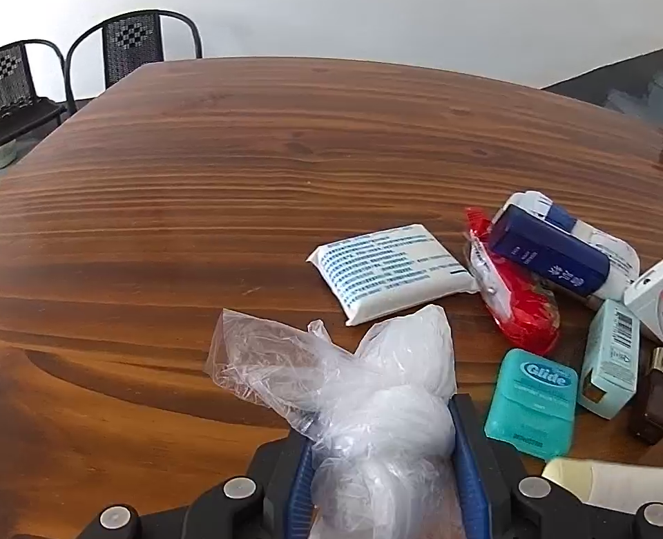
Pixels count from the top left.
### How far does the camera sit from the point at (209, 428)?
Relative to the camera, the point at (209, 428) sits at a depth of 0.17 m.

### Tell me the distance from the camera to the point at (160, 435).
The camera is separated from the point at (160, 435) by 0.16 m.

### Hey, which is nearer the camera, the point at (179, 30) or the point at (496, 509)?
Comparing how far the point at (179, 30) and the point at (496, 509) are from the camera, the nearer is the point at (496, 509).

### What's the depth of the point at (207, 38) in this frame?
From where the picture was taken, the point at (207, 38) is about 1.67 m away.

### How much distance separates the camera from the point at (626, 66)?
Measured from the camera, the point at (626, 66) is 1.44 m away.

